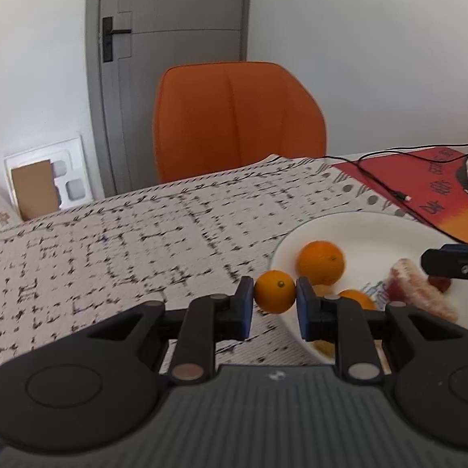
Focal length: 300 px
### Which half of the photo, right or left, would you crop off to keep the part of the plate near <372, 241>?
left

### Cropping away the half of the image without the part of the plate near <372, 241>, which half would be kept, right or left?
right

